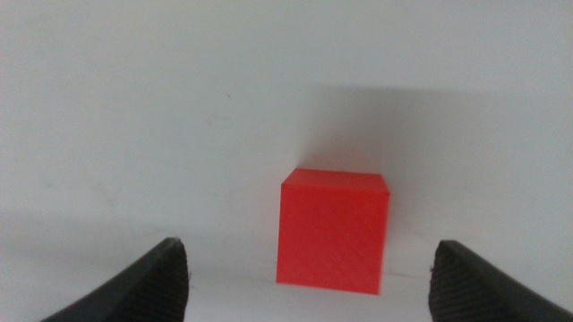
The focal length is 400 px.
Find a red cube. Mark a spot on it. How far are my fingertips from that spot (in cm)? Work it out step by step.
Where the fingertips would meet: at (309, 267), depth: about 11.9 cm
Red cube: at (333, 201), depth: about 17.8 cm
Forward = object depth - fingertip depth = 17.8 - 11.9 = 5.9 cm
Right of the fingertips: about 1.4 cm
Down from the fingertips: about -1.3 cm
Total distance = sqrt(forward^2 + right^2 + down^2) = sqrt(5.9^2 + 1.4^2 + (-1.3)^2) = 6.2 cm
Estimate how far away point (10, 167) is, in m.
0.268
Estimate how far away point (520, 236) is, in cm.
23.1
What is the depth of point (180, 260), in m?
0.116
